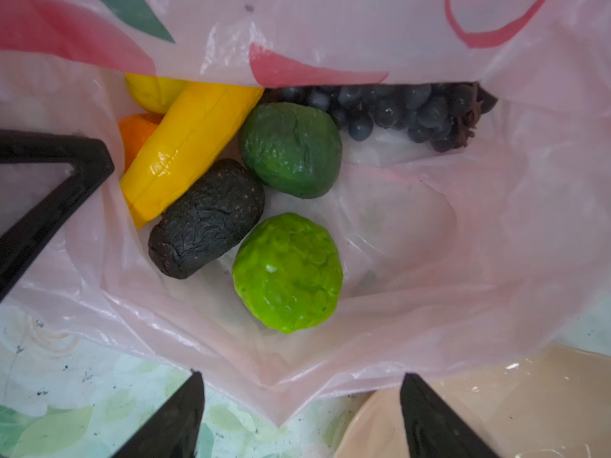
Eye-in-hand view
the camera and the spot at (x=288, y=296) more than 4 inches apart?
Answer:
yes
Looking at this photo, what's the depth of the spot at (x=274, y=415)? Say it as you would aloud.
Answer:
six inches
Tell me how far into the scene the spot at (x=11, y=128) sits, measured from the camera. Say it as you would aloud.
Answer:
four inches
